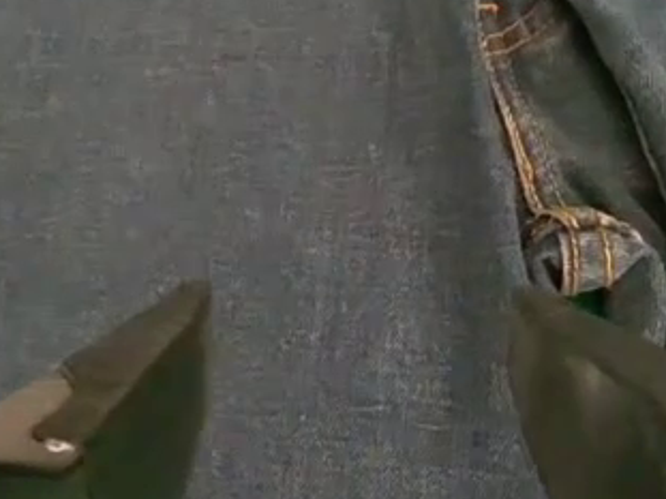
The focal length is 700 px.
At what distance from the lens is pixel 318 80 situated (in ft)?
0.688

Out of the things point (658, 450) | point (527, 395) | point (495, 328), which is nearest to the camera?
point (658, 450)

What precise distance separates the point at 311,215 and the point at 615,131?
89 millimetres

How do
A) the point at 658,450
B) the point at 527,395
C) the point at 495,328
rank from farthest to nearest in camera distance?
the point at 495,328
the point at 527,395
the point at 658,450

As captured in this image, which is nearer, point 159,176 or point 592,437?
point 592,437

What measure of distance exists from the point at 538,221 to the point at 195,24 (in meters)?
0.122

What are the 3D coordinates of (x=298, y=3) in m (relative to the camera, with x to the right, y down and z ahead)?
(-0.011, -0.079, 0.218)

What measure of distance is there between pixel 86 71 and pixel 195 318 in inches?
5.82

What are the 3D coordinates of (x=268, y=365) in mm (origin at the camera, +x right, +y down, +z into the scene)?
(-17, 30, 182)

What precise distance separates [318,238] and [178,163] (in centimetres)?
4.8

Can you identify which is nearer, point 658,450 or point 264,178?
point 658,450

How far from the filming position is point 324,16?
0.216 metres

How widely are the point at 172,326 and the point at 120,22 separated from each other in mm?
160

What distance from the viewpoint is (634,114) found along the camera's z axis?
0.197 metres

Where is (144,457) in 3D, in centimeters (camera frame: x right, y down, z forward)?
(-1.9, 2.1, 7.1)

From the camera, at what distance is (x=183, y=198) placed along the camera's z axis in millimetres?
200

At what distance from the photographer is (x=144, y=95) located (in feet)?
0.689

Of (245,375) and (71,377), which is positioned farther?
(245,375)

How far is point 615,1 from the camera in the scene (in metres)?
0.204

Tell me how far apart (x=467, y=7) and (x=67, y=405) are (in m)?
0.173

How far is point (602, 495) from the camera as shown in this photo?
3.24 inches

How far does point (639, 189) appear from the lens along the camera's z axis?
19.1 centimetres

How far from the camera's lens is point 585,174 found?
19.4 centimetres
